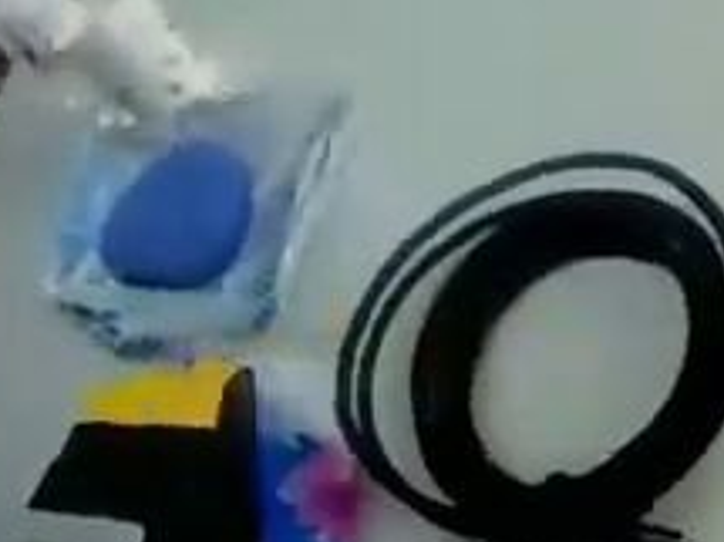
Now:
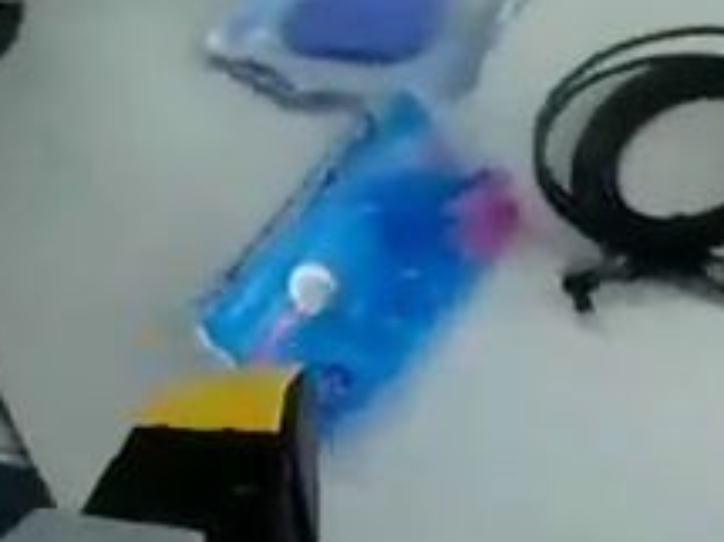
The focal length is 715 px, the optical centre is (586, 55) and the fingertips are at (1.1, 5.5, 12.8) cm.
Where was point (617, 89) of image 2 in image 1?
[452, 280]
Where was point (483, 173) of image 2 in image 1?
[311, 440]
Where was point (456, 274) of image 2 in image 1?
out of view
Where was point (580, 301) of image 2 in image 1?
out of view
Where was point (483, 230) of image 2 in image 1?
[329, 519]
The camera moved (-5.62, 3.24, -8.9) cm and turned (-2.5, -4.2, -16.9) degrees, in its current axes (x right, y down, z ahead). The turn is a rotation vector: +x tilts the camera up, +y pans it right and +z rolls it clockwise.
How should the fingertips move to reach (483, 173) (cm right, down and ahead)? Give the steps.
In image 1: (311, 440)
Lens distortion: too large to triangulate
Estimated depth: about 26.9 cm
Right of the camera = (x - centre x) * depth / focal length = (483 - 586) * 26.9 / 715 = -3.9 cm
Down from the camera = (y - centre y) * depth / focal length = (173 - 55) * 26.9 / 715 = 4.4 cm
From the fingertips = (right, down, depth) - fingertips = (-3.9, 4.4, 26.9) - (1.1, 5.5, 12.8) = (-5.0, -1.1, 14.1) cm
Would closing now pinch that exact spot? no
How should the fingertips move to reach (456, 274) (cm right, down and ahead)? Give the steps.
In image 1: out of view, so can't triangulate
Estimated depth: about 25.1 cm
Right of the camera: about -4.8 cm
Down from the camera: about 8.0 cm
From the fingertips = (right, down, depth) - fingertips = (-4.8, 8.0, 25.1) - (1.1, 5.5, 12.8) = (-5.9, 2.5, 12.3) cm
Would closing now pinch that exact spot? no
